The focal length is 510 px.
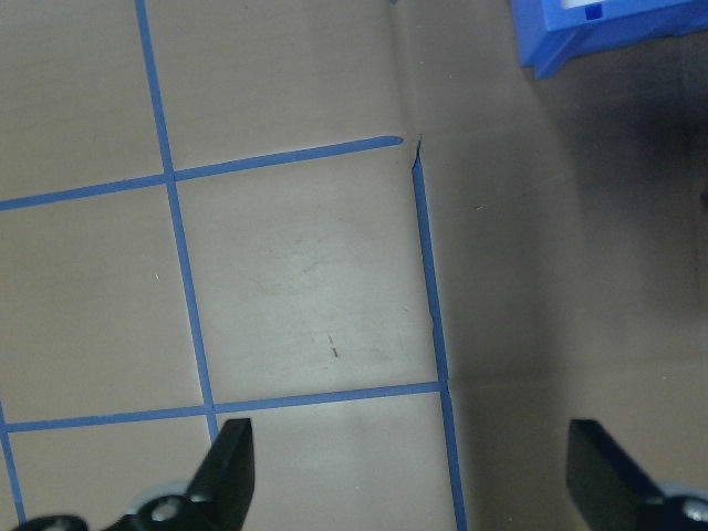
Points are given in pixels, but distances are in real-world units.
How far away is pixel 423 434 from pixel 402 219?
210 mm

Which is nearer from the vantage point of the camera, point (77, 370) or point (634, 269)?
point (634, 269)

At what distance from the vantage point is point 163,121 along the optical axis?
19.50 inches

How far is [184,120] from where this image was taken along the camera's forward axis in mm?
493

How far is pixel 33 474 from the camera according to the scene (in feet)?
1.83

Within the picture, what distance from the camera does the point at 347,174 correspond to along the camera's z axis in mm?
480

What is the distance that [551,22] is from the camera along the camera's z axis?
316mm

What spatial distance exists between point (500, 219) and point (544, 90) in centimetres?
11.9

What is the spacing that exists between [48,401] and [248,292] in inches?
10.04

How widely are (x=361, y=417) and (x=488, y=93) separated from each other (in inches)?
12.89

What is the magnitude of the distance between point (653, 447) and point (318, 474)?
1.048 feet

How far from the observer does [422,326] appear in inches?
19.18

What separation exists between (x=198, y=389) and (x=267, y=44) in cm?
34.4

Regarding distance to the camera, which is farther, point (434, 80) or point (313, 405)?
point (313, 405)

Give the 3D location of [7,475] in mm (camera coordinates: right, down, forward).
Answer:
(-387, 231, 561)

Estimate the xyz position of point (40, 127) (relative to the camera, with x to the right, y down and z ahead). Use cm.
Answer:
(-31.9, -13.8, 51.1)

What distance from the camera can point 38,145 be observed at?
0.51m

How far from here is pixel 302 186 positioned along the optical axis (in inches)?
19.13

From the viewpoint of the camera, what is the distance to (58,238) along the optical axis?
0.52m

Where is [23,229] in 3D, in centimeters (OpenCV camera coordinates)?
(-34.5, -3.8, 52.5)

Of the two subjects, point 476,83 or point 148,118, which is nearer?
point 476,83
